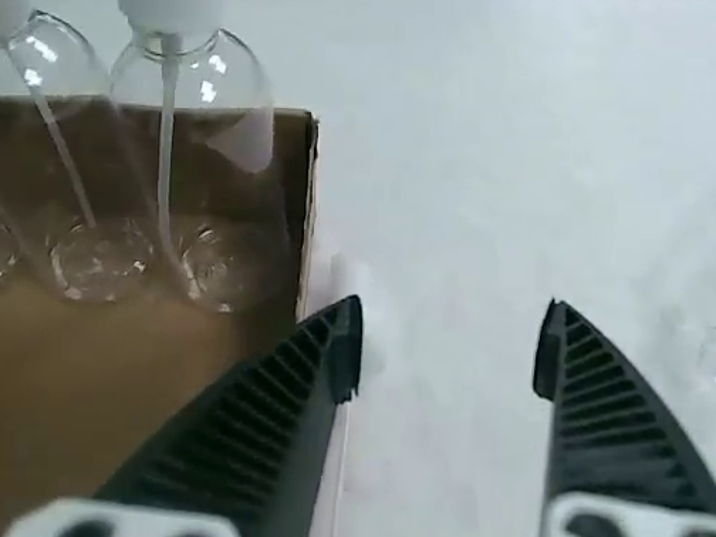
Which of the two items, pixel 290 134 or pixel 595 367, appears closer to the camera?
pixel 595 367

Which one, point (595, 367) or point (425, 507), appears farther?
point (425, 507)

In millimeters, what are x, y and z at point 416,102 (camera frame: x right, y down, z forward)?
(31, -86, 328)

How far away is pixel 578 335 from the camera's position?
12.1cm

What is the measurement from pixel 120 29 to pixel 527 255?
25.4 cm

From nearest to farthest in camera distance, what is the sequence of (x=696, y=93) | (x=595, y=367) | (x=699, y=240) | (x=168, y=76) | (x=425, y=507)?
(x=595, y=367) → (x=168, y=76) → (x=425, y=507) → (x=699, y=240) → (x=696, y=93)

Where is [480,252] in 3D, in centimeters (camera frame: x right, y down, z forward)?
(5.1, -0.7, 26.4)

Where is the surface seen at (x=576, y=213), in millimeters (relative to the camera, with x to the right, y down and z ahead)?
(97, -24, 280)

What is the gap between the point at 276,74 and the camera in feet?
1.11

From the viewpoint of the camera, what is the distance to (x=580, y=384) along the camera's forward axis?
0.349 ft

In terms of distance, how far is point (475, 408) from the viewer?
0.22 m

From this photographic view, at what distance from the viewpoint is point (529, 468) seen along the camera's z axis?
0.21m

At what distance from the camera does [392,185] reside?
11.34 inches

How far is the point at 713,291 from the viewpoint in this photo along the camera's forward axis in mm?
254

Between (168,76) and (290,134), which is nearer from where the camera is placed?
(168,76)

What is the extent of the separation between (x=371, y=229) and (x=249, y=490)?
187mm

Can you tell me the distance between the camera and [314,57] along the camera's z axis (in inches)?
13.79

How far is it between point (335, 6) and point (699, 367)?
0.934 ft

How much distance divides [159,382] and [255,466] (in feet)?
0.45

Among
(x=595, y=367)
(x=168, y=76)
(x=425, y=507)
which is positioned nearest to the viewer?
(x=595, y=367)

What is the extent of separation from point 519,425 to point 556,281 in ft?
0.22

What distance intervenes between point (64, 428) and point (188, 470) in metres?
0.14

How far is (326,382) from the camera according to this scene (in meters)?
0.12
